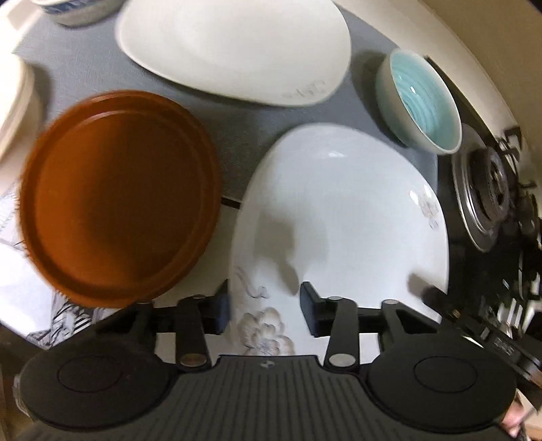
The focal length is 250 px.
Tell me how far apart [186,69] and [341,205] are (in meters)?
0.15

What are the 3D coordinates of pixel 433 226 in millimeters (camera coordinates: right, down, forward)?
(157, 0, 204)

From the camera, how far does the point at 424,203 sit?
20.2 centimetres

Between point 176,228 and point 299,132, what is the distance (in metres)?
0.10

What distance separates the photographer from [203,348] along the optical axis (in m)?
0.07

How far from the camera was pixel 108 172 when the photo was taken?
13.6 centimetres

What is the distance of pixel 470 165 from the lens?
269mm

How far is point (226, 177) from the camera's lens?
0.541 ft

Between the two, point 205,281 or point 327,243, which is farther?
point 327,243

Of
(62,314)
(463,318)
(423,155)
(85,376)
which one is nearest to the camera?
(85,376)

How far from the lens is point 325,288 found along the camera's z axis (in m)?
0.18

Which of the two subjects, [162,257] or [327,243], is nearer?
[162,257]

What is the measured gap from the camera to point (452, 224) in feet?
0.82

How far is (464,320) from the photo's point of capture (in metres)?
0.16

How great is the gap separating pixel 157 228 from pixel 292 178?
0.09 meters

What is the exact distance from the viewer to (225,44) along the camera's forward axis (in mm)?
166

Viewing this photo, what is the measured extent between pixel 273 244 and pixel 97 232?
4.41 inches

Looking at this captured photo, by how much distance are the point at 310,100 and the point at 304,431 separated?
0.584 feet

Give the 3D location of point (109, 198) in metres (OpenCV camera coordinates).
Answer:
(-0.099, -0.018, 0.136)

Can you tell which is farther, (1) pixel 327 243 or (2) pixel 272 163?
(1) pixel 327 243

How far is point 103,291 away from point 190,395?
116mm

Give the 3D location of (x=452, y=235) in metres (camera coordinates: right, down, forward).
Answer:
(0.226, 0.010, 0.251)

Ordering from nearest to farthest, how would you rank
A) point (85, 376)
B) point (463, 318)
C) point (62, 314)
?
point (85, 376) → point (62, 314) → point (463, 318)
